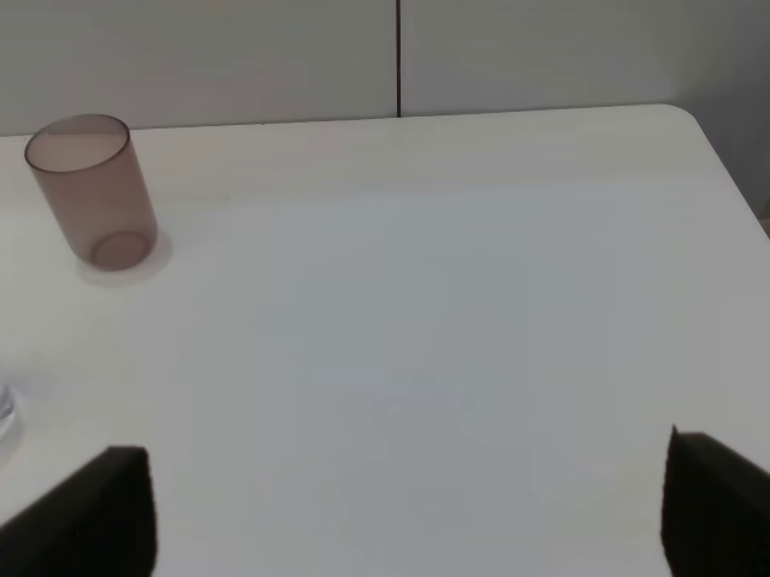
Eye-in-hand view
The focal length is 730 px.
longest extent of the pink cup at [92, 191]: 11.6 cm
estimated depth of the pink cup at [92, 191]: 50.3 cm
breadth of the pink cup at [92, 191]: 6.6 cm
